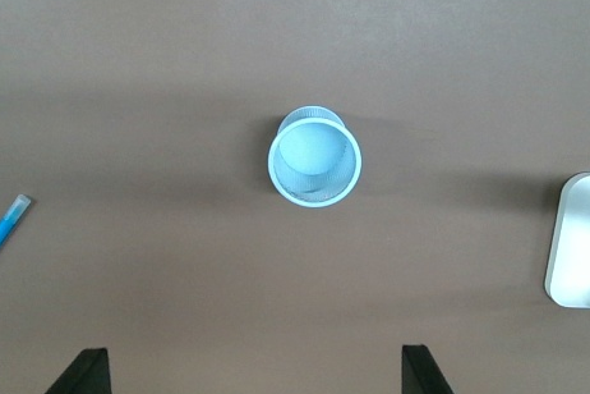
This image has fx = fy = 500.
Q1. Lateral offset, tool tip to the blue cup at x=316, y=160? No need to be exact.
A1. 5 cm right, roughly.

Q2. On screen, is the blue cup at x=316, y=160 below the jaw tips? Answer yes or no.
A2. No.

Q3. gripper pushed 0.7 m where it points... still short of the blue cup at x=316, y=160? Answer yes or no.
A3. No

